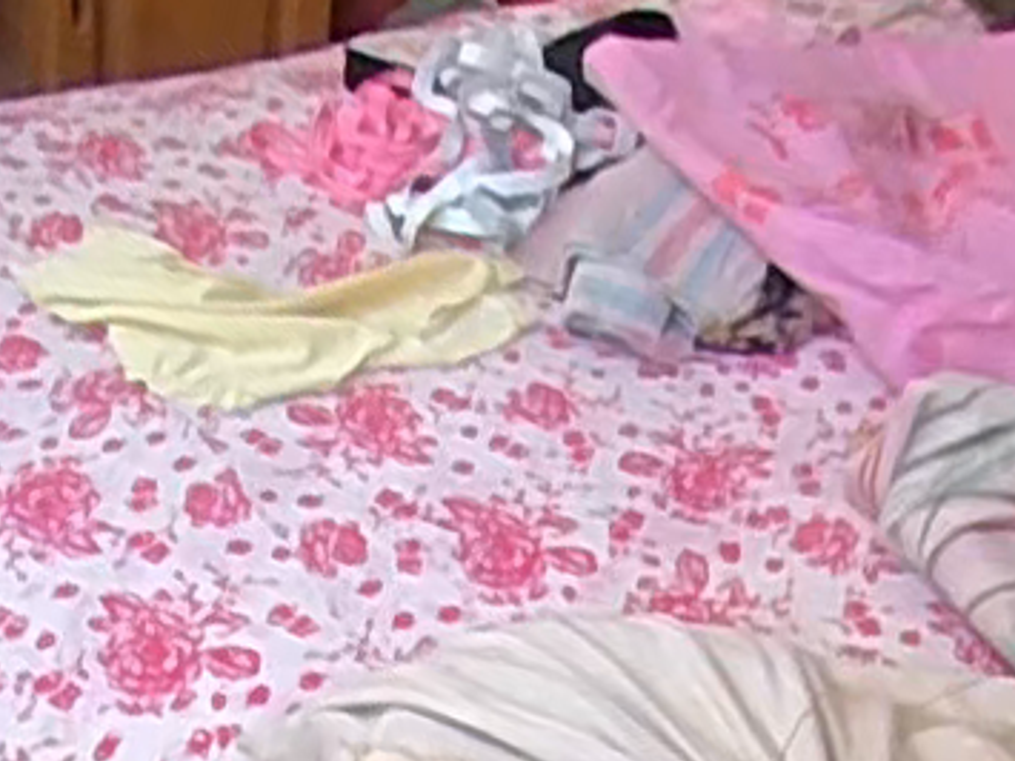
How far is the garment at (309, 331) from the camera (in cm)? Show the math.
Opposite edges: (22, 285), (537, 318)
Real size ≈ 29.2 cm
Size in pixels = √((537 − 22)² + (318 − 285)²) = 516 px
Focal length ≈ 1670 px
Distance = focal length × real size ÷ size in pixels = 1670 × 29.2 ÷ 516 = 94.5 cm
